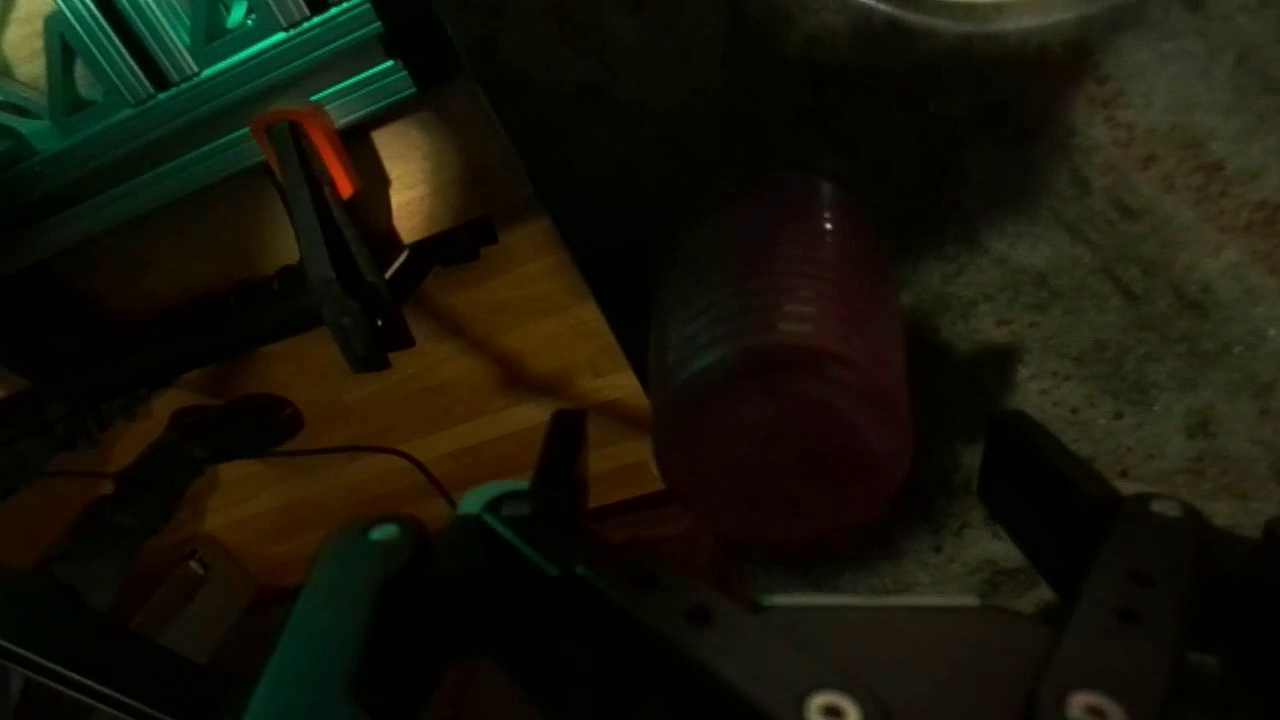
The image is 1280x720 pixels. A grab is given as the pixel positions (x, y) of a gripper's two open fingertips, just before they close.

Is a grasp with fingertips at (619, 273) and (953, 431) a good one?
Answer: Yes

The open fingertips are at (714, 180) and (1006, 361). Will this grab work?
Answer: No

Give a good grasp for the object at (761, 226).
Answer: [[610, 381], [948, 363]]

